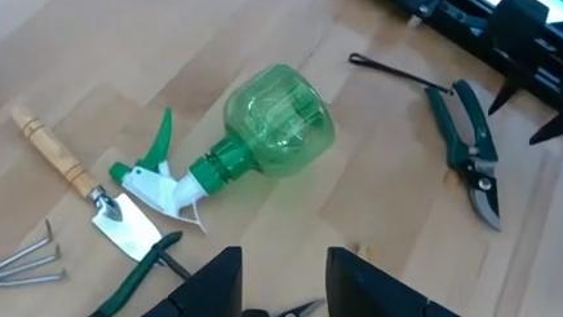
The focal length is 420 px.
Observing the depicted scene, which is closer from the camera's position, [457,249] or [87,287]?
[87,287]

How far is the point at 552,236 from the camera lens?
0.460m

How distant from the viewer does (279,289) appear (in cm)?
34.5

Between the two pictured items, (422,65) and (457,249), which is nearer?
(457,249)

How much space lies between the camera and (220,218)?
0.357 m

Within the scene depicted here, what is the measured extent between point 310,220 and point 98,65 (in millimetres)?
245

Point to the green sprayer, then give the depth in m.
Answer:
(260, 124), 0.333 m

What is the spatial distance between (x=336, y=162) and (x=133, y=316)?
0.765ft

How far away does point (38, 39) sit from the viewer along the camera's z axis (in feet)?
1.245

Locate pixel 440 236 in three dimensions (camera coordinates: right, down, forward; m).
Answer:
(0.154, 0.076, 0.417)

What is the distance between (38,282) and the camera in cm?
29.0

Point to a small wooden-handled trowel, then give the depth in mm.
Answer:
(74,168), 318 mm

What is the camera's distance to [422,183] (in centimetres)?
43.8

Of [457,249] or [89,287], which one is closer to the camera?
[89,287]

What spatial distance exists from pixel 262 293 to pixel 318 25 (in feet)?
1.009

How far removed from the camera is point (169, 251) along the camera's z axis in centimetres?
33.1

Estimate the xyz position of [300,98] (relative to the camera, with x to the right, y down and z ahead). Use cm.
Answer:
(1.4, -4.6, 33.9)

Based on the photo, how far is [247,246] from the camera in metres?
0.353
